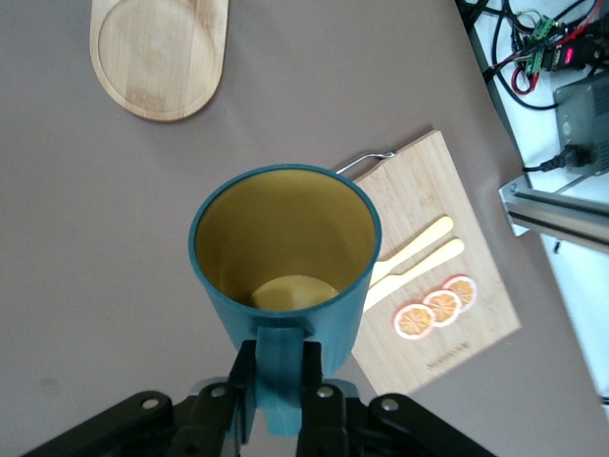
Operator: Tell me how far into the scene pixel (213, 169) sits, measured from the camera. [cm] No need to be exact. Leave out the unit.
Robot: 46
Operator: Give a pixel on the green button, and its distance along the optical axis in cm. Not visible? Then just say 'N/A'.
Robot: N/A
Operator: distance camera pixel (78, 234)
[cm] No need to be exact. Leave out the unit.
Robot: 45
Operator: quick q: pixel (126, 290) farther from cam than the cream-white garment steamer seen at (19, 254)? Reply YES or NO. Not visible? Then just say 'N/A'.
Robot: N/A
